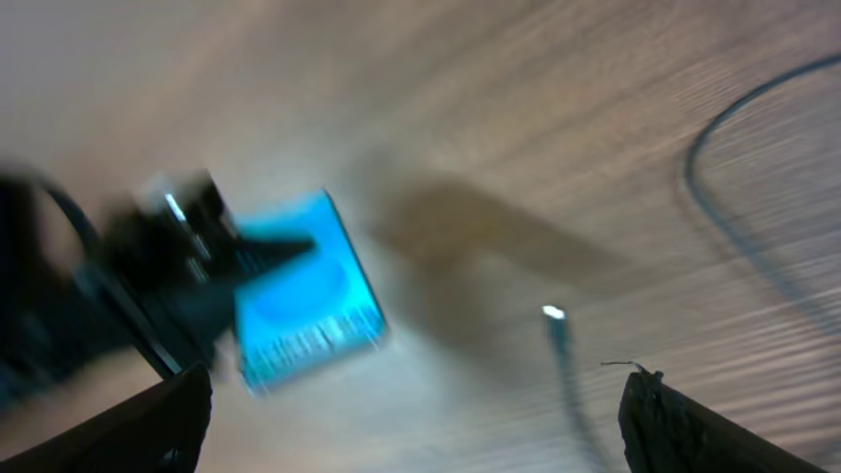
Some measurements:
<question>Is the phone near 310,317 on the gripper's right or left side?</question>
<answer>Left</answer>
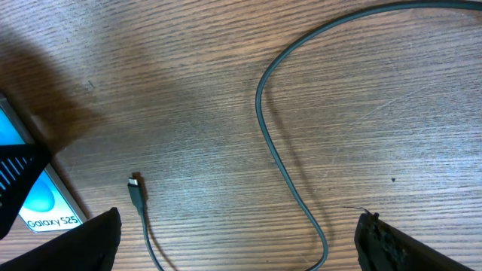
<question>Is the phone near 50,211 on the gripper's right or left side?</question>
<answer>Left</answer>
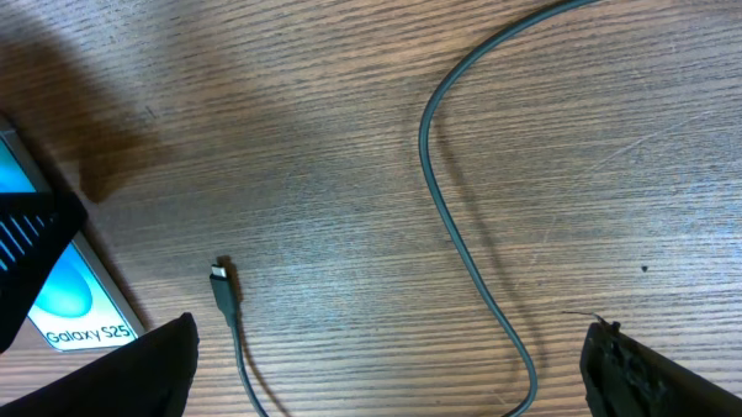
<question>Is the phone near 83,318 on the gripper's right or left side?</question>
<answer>Left</answer>
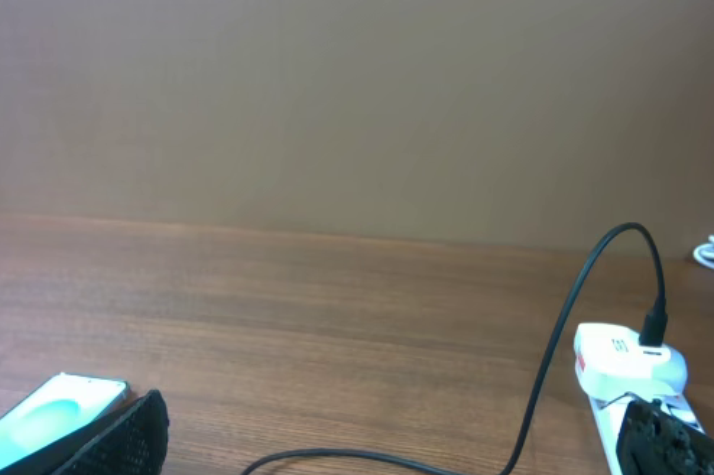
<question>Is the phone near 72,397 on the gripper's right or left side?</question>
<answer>Left</answer>
